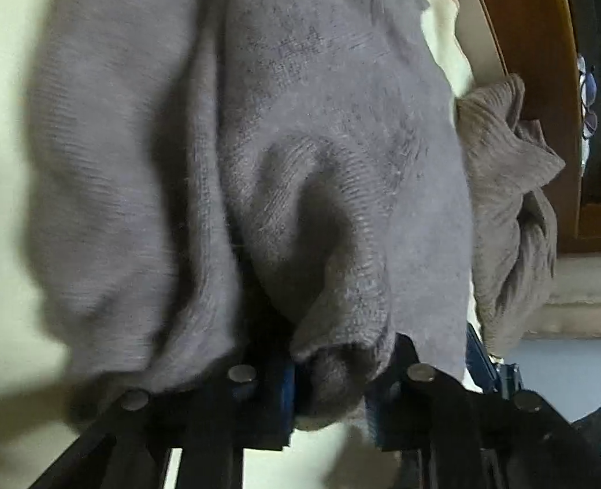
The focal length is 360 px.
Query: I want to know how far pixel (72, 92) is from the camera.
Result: 7.7 cm
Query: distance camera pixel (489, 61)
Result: 39.6 cm
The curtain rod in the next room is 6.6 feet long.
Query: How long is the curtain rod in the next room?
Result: 6.6 feet
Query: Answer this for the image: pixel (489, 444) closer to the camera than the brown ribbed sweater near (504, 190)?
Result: Yes
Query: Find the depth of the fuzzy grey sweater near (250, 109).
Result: 9.3 cm
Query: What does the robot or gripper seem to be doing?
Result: It seems to be grasping or handling a piece of soft knitted clothing.
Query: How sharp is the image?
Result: Somewhat soft and grainy
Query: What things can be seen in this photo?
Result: Grey-brown knitted fabric, a black gripper, a pale yellow surface, brown wooden furniture and what looks like a pair of glasses.
